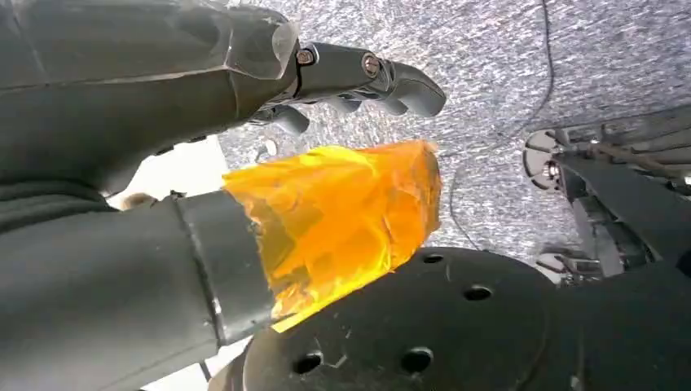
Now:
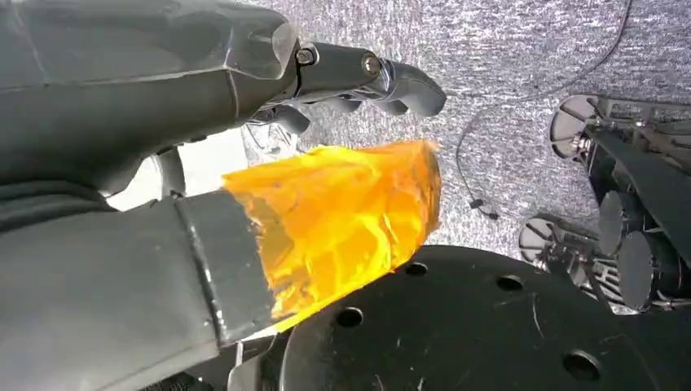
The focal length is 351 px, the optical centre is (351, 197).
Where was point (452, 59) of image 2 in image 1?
[422, 129]
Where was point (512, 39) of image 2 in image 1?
[466, 101]
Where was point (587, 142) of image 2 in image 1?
[556, 169]
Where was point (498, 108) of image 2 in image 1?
[474, 161]
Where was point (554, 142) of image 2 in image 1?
[532, 178]
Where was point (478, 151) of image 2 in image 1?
[469, 203]
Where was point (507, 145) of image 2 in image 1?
[493, 191]
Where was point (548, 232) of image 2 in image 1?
[560, 265]
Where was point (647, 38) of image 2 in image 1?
[574, 73]
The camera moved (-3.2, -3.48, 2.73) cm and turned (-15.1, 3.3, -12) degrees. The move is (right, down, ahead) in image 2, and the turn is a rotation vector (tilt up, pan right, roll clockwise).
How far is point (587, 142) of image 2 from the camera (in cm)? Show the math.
Match in image 1: (556, 169)
Lens distortion: small
With the camera's turn undone = (556, 169) rotated by (15.1, -3.3, 12) degrees = (548, 118)
Parallax in x = 548 − 587 = -39 px
Pixels from centre = 548 − 351 = 197 px
Depth = (focal length × move right − pixels from centre × move ahead) / parallax = (351 × (-3.2) − 197 × 2.73) / (-39) = (-1123.2 − 537.81) / (-39) = -1661.01 / (-39) = 42.6 cm
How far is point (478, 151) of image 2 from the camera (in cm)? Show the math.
Match in image 1: (469, 203)
Lens distortion: small
With the camera's turn undone = (469, 203) rotated by (15.1, -3.3, 12) degrees = (455, 133)
Parallax in x = 455 − 478 = -23 px
Pixels from centre = 455 − 351 = 104 px
Depth = (focal length × move right − pixels from centre × move ahead) / parallax = (351 × (-3.2) − 104 × 2.73) / (-23) = (-1123.2 − 283.92) / (-23) = -1407.12 / (-23) = 61.2 cm
